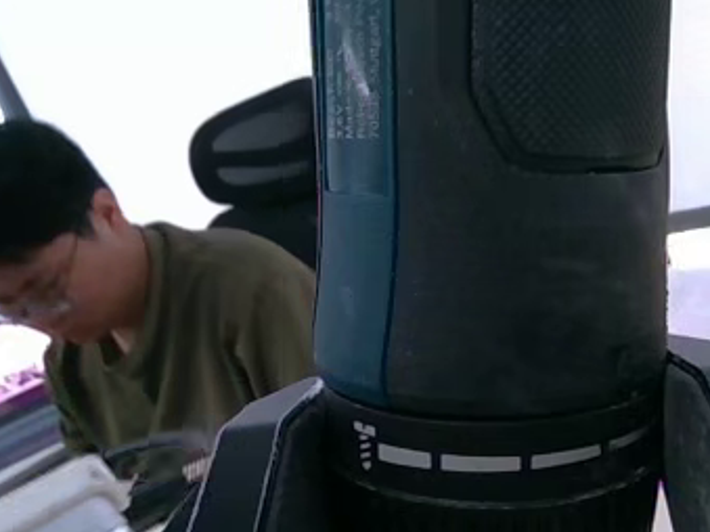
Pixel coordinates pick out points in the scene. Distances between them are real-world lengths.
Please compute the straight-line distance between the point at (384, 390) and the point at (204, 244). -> approx. 107.8 centimeters
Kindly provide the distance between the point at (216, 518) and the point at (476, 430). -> approx. 2.5 centimeters
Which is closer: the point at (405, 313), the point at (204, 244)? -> the point at (405, 313)
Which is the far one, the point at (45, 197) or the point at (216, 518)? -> the point at (45, 197)
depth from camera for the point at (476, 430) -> approx. 7.6 centimeters
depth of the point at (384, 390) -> approx. 7.9 centimeters
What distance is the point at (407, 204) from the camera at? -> approx. 7.5 centimeters
